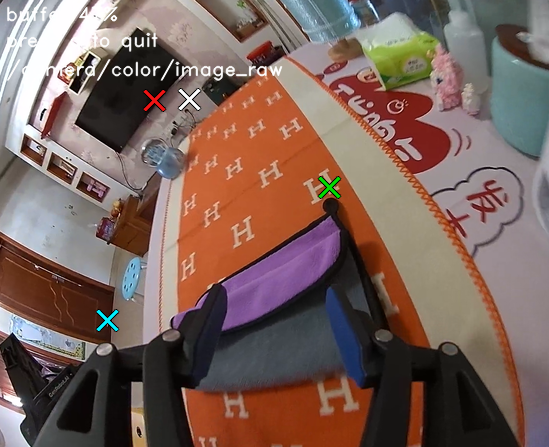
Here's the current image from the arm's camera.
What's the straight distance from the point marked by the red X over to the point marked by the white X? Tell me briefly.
Close to 32.4 cm.
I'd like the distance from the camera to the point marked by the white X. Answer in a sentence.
The camera is 179.9 cm from the point marked by the white X.
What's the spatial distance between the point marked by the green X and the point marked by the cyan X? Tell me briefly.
Roughly 359.5 cm.
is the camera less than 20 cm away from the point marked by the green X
Nope.
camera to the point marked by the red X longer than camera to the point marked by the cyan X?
Nope.
